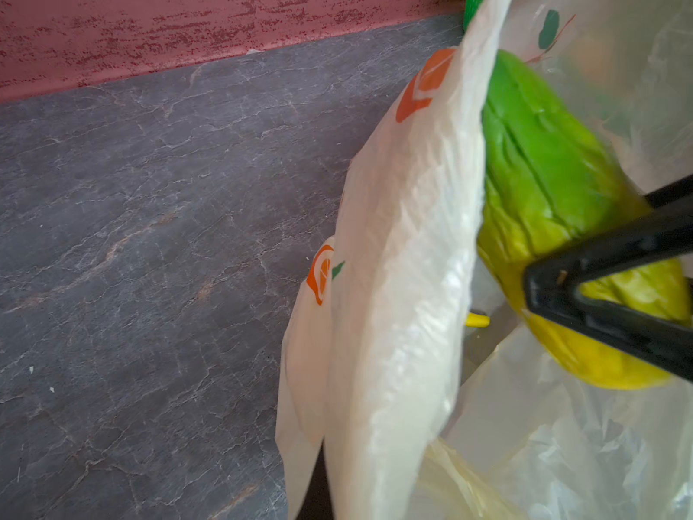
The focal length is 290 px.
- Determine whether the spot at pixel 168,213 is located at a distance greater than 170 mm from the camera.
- Yes
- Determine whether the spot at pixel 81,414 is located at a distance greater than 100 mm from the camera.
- Yes
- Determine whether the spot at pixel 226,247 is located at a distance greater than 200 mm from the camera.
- Yes
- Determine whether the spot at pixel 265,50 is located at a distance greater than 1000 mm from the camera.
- No
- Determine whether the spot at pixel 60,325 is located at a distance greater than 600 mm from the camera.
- No
